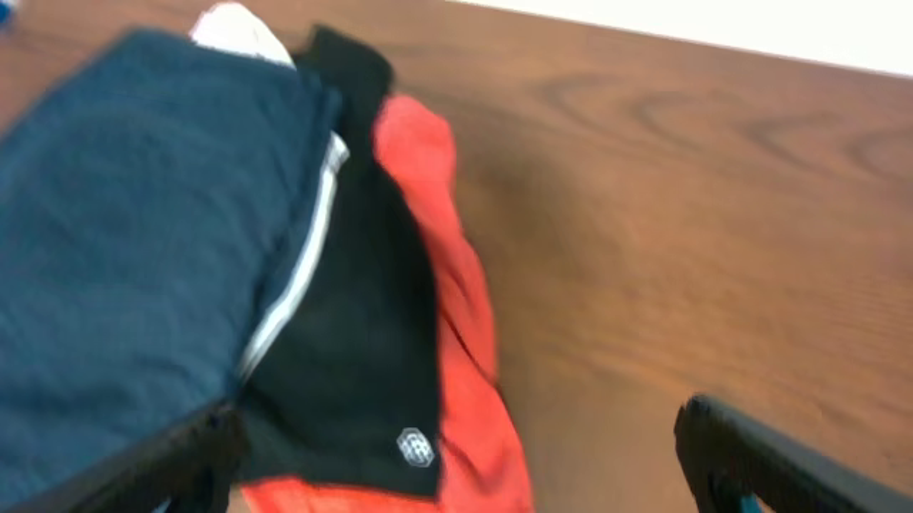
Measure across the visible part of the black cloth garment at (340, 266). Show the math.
Actual size ≈ 36.0 cm
Edge pixels: (340, 34), (340, 483)
Size in pixels = 483 - 34 = 449 px
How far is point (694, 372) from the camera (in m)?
0.347
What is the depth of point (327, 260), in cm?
34.9
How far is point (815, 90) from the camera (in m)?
0.447
